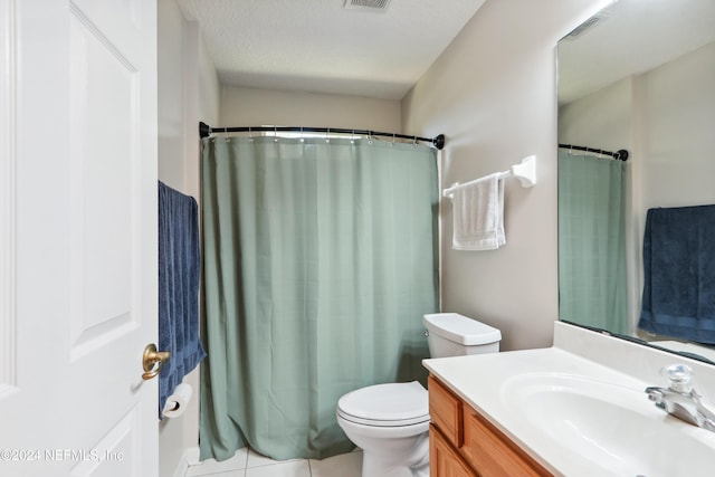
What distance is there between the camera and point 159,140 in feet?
4.46

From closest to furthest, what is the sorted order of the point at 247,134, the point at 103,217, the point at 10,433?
1. the point at 10,433
2. the point at 103,217
3. the point at 247,134

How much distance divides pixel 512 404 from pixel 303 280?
4.32 ft

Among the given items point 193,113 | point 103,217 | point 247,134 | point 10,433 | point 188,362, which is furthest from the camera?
point 247,134

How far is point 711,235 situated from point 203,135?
6.92 ft

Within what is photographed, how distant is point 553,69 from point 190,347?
1.94 meters

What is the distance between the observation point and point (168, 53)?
149 cm

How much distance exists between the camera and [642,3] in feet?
3.21

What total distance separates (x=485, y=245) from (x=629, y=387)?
0.74m

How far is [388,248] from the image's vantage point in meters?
2.02

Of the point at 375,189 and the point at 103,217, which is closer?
the point at 103,217

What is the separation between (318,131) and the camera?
1.96 meters

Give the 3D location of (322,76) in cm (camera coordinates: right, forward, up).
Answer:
(-26, 237, 118)

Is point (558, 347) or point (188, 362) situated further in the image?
point (188, 362)

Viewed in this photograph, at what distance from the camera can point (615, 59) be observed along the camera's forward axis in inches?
41.8

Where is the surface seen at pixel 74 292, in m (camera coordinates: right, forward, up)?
(-0.49, 0.56, -0.09)

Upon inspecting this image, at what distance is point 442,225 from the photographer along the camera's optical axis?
2121 millimetres

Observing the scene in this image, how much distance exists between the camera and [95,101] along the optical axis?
2.07 feet

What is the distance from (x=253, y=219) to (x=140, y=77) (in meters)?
1.11

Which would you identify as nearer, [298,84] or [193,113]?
[193,113]

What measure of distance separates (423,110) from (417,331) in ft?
5.06

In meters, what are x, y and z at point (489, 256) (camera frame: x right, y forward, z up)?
(0.66, 1.62, -0.09)

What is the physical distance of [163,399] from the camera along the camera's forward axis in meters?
1.23
